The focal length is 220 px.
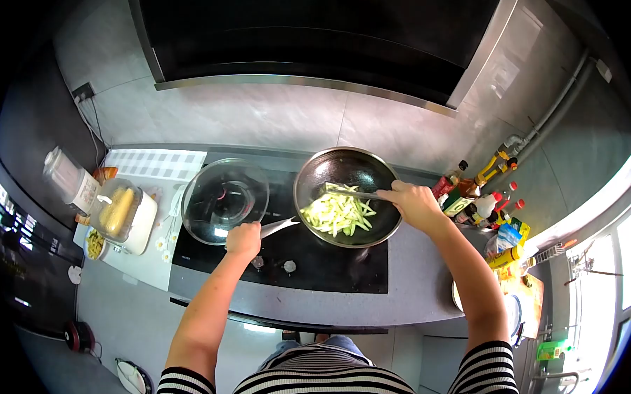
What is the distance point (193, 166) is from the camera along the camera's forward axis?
823 mm

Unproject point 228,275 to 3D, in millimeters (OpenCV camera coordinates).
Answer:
(-175, 157, 390)

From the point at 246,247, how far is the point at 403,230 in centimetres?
54.7

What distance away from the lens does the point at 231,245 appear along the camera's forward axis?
44.8 cm

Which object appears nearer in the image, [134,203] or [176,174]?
[134,203]

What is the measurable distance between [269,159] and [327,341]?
2.537 feet

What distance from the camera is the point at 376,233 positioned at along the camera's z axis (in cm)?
62.4

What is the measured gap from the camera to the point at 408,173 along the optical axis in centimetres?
82.1

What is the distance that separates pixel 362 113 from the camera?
0.652 meters

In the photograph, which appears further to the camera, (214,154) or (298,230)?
(214,154)

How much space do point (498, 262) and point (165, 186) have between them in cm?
135.4

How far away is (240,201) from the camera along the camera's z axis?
70.5cm

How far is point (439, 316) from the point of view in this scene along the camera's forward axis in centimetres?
58.9

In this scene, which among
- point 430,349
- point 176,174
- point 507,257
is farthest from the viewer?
point 430,349

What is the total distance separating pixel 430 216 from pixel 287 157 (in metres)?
0.611

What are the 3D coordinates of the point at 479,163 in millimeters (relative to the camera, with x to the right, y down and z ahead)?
(718, -151, 740)

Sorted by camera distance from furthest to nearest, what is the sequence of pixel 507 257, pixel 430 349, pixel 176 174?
pixel 430 349
pixel 176 174
pixel 507 257

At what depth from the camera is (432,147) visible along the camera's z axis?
72.0 centimetres

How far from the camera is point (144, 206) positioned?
0.608 m

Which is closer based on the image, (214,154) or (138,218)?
(138,218)

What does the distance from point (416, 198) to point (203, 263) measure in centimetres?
65.8

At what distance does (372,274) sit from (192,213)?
2.085ft

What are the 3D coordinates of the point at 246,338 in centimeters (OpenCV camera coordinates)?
(-47.8, 96.5, 119.1)
